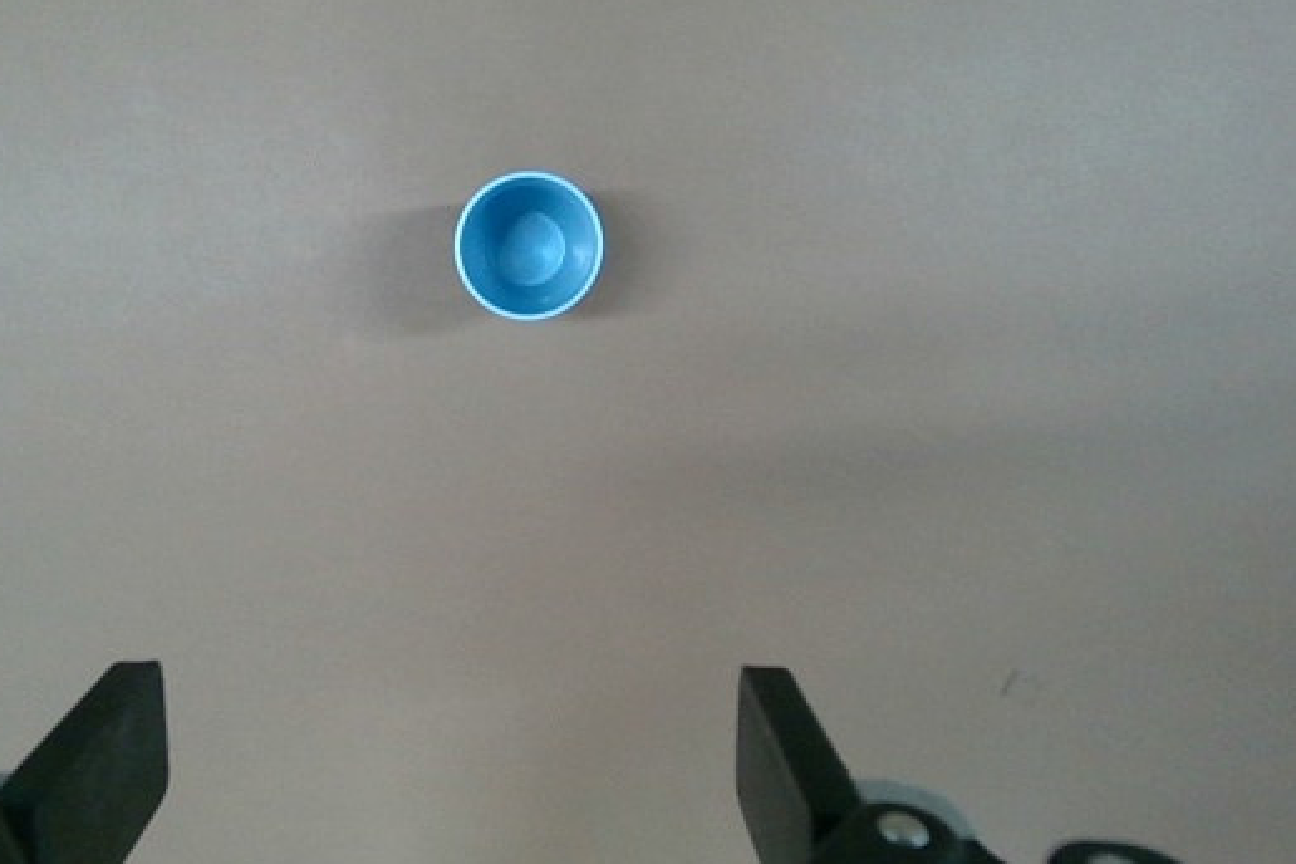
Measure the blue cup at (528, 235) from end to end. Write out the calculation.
Physical size ≈ 8.5 cm
Edge pixels: (528, 172), (528, 320)
Size in pixels = 320 - 172 = 148 px
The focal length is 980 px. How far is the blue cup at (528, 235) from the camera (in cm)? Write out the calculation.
Distance = focal length × physical size / size in pixels = 980 × 8.5 / 148 = 56.3 cm
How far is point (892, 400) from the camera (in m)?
0.63
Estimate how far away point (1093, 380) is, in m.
0.62
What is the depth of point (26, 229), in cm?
61.1
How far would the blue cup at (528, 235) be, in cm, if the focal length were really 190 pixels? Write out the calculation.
Distance = focal length × physical size / size in pixels = 190 × 8.5 / 148 = 10.9 cm
